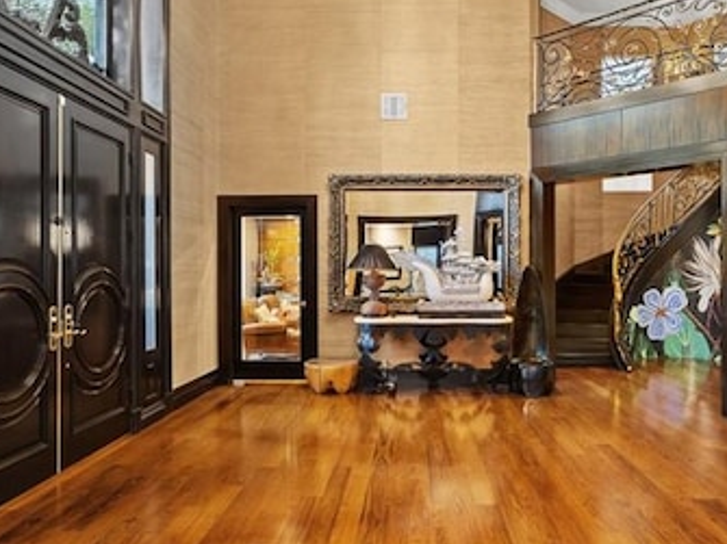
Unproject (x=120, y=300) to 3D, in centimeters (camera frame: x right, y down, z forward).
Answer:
(-186, 21, 511)

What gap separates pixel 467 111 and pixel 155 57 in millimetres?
3421

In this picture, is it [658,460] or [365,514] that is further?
[658,460]

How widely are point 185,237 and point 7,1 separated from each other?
2.95 m

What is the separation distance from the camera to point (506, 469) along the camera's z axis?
4.17m

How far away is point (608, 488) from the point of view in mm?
3759

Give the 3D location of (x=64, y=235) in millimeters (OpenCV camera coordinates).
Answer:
(-1947, -247, 4346)

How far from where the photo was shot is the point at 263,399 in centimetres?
661

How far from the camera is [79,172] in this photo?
454cm

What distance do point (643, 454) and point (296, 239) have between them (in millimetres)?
4438

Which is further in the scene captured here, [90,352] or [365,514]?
[90,352]

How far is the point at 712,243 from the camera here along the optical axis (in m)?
8.36

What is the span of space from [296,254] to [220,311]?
41.7 inches

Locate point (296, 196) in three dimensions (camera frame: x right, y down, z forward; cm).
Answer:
(-76, -88, 748)

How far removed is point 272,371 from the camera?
24.5 ft

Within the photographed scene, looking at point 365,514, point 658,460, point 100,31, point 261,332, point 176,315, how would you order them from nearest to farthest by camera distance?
1. point 365,514
2. point 658,460
3. point 100,31
4. point 176,315
5. point 261,332

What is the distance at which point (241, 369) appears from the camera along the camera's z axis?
24.5 ft

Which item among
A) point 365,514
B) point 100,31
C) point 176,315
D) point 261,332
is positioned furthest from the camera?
point 261,332

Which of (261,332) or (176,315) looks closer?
(176,315)

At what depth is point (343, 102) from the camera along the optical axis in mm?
7434

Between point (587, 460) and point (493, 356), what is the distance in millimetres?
2556

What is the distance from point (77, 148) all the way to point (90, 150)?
0.19 m

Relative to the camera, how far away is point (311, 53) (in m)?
7.43
